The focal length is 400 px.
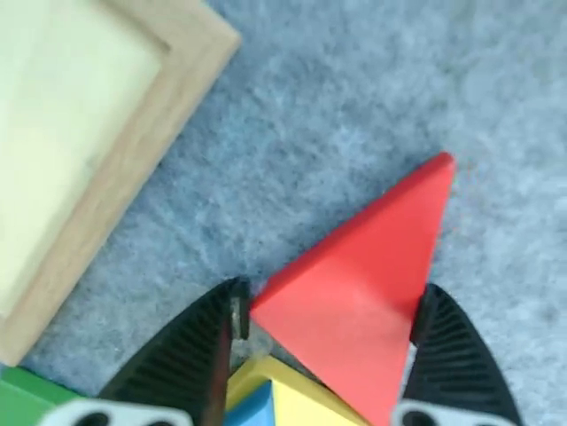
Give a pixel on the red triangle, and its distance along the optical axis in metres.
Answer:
[354, 284], 0.104 metres

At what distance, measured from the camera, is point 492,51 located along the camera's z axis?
3.47 inches

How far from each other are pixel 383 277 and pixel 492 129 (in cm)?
4.4

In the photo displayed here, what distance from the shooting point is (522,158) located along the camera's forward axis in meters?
0.098

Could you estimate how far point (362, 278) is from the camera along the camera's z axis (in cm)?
10.3

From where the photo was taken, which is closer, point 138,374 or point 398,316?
point 138,374

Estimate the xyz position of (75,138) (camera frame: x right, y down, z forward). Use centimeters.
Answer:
(-5.3, -1.8, 9.8)

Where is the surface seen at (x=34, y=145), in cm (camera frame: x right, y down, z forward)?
(-6.4, -1.7, 9.9)

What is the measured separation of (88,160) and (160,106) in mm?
27

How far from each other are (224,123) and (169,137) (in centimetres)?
1.4

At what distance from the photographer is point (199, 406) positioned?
77 millimetres

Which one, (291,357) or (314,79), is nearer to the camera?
(314,79)

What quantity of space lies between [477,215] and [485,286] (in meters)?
0.023

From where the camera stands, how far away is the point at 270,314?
4.31 inches

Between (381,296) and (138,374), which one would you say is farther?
(381,296)

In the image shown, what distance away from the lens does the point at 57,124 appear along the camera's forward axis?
9.7 centimetres

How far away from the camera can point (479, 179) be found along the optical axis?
101mm

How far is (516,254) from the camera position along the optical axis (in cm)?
10.9
